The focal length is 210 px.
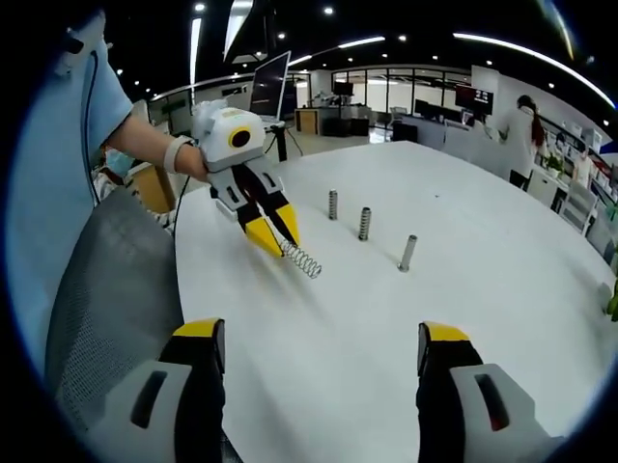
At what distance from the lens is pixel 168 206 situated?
68.29 inches

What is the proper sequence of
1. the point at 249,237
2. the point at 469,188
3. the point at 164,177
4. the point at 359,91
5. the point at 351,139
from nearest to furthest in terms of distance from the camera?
the point at 249,237
the point at 469,188
the point at 164,177
the point at 351,139
the point at 359,91

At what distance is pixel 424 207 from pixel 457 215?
0.085 meters

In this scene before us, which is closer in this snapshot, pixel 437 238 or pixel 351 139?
pixel 437 238

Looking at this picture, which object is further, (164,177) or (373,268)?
(164,177)

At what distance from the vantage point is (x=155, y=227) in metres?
0.323

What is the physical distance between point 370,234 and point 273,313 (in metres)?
0.206

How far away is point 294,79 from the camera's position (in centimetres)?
489.0

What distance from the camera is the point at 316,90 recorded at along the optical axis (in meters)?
5.156

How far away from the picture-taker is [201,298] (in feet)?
0.798

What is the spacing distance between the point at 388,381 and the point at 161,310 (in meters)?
0.305

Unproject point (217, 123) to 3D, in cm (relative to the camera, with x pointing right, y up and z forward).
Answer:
(-10.3, 11.7, 17.1)

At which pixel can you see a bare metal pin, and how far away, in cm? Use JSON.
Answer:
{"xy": [407, 253], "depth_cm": 25.6}

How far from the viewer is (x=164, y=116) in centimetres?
392.0

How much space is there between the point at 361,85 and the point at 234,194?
659.1cm

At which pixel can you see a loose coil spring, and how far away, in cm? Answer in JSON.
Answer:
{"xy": [302, 258], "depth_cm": 20.3}

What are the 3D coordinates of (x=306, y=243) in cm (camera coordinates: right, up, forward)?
(-1.8, -1.2, 33.2)

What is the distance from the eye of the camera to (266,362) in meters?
0.181

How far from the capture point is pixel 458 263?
0.907 ft
